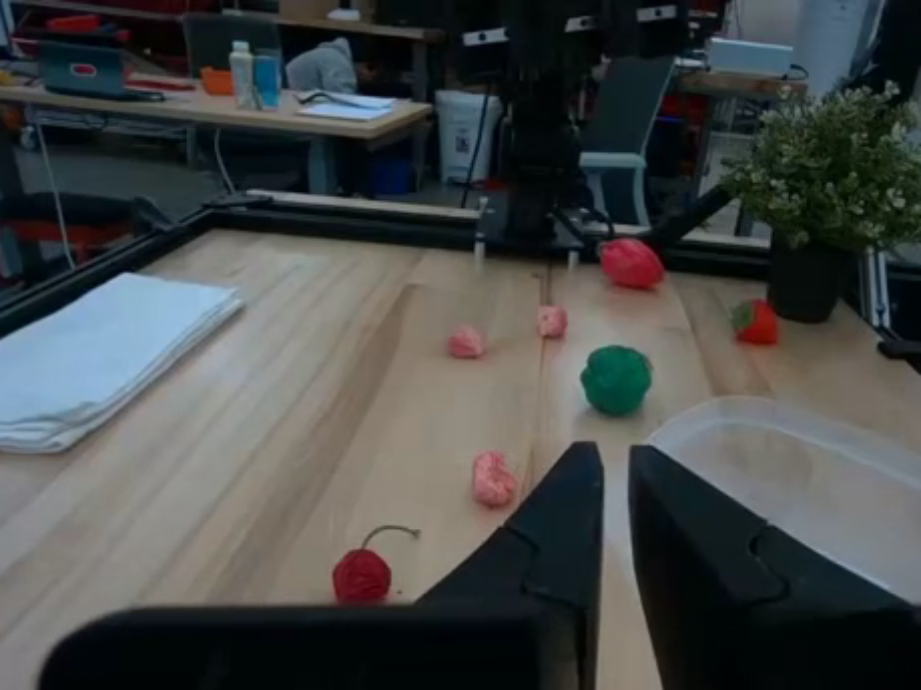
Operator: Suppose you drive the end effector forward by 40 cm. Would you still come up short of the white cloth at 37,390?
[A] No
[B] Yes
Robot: A
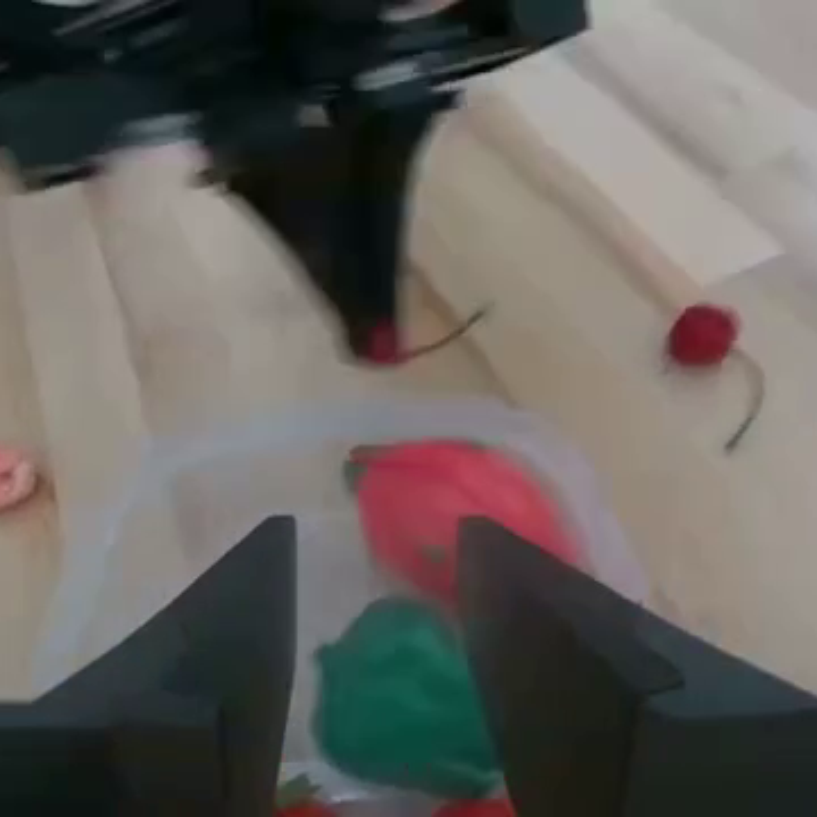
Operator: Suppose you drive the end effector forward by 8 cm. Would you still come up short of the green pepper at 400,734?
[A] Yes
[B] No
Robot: B
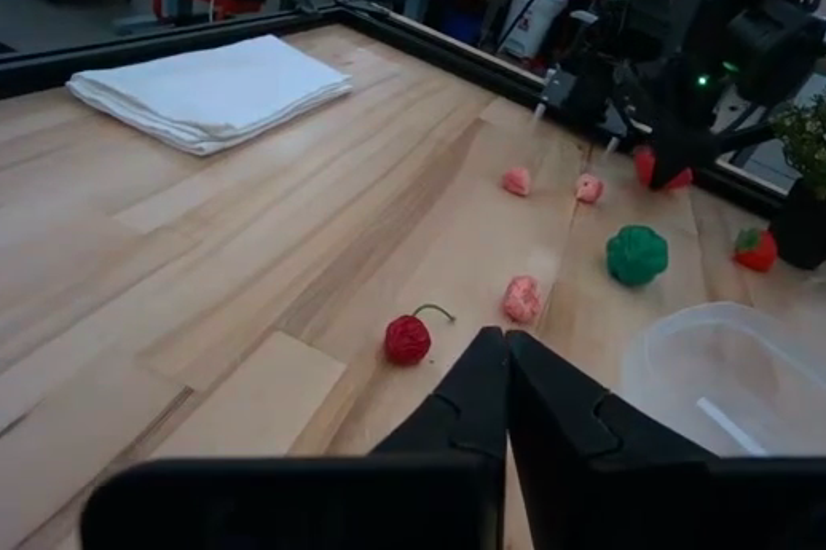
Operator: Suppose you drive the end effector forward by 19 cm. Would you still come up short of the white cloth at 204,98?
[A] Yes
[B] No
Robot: A
